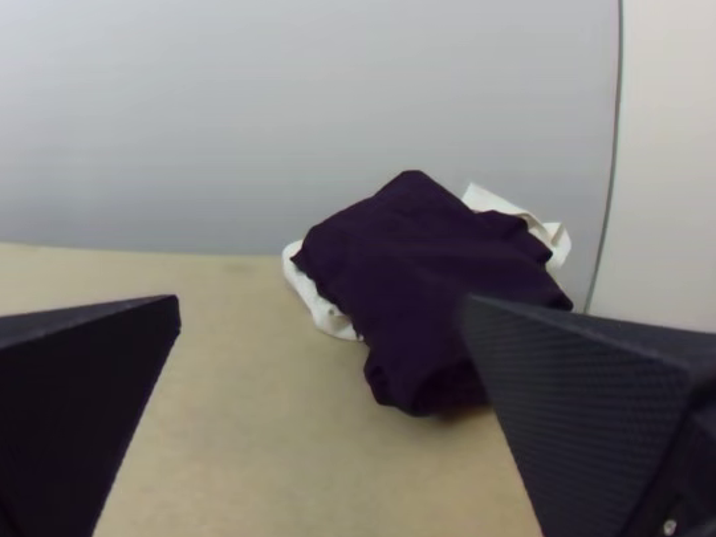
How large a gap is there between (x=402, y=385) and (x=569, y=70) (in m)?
0.63

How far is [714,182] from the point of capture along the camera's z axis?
1.760ft

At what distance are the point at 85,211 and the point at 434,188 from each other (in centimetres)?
53.9

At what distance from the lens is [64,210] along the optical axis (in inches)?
24.51

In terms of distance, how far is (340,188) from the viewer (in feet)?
2.19

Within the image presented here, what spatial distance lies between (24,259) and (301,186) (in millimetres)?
408

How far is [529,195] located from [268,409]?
0.58 meters

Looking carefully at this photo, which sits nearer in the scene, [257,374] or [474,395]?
[474,395]

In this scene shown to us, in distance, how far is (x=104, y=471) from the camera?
7.0cm

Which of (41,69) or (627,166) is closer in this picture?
(41,69)

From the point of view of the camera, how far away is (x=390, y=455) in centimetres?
26.4

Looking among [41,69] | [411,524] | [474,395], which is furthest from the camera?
[41,69]

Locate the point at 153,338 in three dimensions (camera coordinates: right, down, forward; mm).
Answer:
(-43, 16, 91)

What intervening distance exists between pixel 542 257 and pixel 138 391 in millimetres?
375

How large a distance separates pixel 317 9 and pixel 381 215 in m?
0.36

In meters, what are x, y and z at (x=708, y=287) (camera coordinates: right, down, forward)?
(0.562, 0.058, 0.572)

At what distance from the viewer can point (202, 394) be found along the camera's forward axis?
0.992 feet

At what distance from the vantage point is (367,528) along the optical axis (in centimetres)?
21.1

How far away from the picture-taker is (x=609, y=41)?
627 mm

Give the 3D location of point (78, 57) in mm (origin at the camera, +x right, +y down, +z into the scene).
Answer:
(-422, -304, 537)

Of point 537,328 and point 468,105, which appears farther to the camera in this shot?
point 468,105

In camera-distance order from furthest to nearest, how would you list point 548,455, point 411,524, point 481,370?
point 411,524, point 481,370, point 548,455

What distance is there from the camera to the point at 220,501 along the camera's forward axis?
21.7cm
